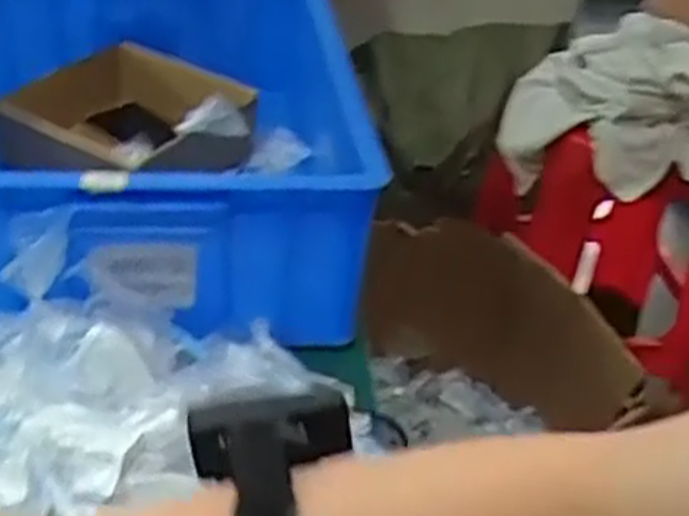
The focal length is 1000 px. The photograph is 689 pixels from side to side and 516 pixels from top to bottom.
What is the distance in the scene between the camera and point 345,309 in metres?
0.806

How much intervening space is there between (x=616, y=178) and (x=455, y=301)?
12.33 inches

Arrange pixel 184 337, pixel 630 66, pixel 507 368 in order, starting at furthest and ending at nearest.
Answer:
pixel 507 368, pixel 630 66, pixel 184 337

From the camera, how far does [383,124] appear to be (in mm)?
2036

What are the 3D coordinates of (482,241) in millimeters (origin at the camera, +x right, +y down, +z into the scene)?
(204, -26, 1525)

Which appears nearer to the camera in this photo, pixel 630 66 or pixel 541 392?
pixel 630 66

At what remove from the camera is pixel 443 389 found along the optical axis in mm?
1726

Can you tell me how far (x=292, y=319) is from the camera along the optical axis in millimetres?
818

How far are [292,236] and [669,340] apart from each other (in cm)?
116.2

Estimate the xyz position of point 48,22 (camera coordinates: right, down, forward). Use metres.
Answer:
(-0.332, -0.265, 1.086)

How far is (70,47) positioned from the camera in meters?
1.121

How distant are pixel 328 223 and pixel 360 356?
0.135 meters

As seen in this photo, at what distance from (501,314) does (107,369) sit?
104.1 centimetres

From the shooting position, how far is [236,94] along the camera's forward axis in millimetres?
1004

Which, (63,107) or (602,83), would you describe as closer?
(63,107)

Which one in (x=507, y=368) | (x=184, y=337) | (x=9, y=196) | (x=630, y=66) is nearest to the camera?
(x=9, y=196)

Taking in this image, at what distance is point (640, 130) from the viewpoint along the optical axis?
150.0 cm

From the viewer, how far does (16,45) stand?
107.2 centimetres

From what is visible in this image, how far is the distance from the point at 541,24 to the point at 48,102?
149.7 centimetres

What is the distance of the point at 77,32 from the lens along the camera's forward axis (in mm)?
1116

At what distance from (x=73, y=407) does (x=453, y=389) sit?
3.856ft

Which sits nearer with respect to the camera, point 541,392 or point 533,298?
point 533,298

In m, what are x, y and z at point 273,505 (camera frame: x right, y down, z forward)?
(-0.028, 0.096, 0.391)
